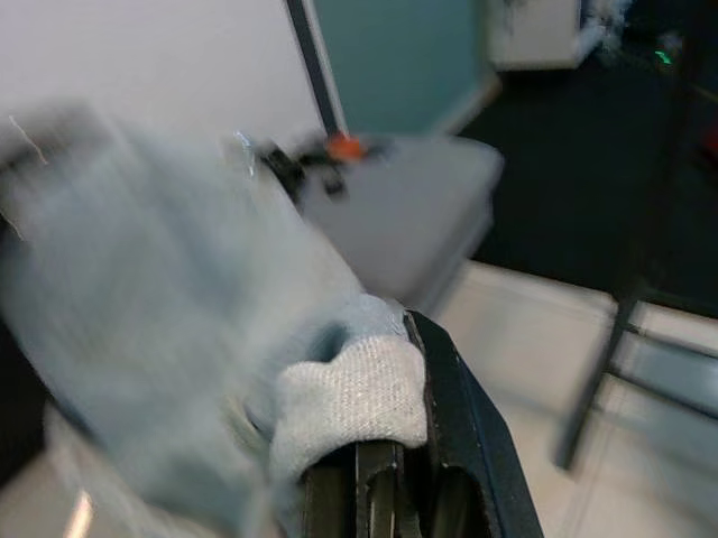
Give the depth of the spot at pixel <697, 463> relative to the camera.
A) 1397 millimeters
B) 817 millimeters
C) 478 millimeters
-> B
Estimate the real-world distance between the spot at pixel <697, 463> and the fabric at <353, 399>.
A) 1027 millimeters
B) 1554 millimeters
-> A
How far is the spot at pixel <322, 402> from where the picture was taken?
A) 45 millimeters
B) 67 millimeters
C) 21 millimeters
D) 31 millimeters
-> B
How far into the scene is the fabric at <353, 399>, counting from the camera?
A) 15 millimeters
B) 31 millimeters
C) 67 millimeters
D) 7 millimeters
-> C
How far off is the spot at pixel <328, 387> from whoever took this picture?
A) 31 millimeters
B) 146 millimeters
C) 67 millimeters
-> C
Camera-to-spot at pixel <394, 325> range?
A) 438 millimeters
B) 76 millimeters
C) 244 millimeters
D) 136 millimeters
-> B
